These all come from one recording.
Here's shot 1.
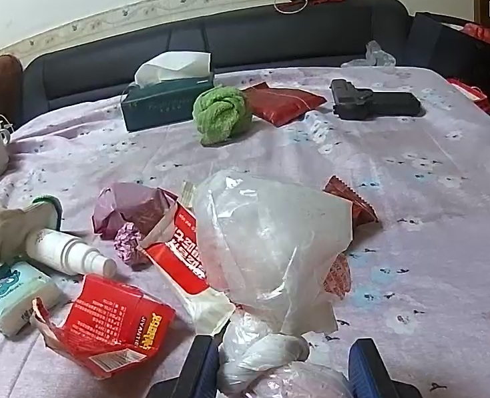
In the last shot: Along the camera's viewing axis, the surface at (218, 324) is 21.8 centimetres out.
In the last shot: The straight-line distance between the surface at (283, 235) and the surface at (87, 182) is 40.2 centimetres.
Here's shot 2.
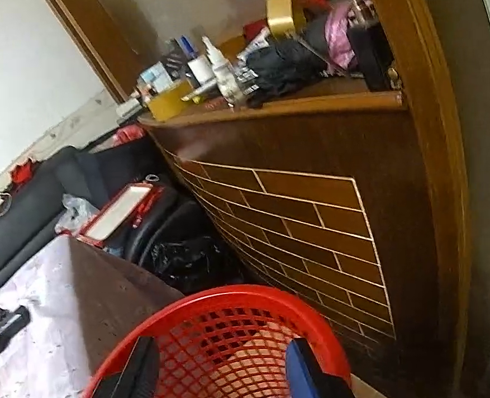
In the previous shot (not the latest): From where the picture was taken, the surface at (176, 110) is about 59.5 centimetres away.
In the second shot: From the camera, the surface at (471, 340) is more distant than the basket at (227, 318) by 17.5 centimetres.
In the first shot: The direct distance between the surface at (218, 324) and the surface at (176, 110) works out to 43.5 centimetres.
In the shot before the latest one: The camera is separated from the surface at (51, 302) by 26.5 centimetres.
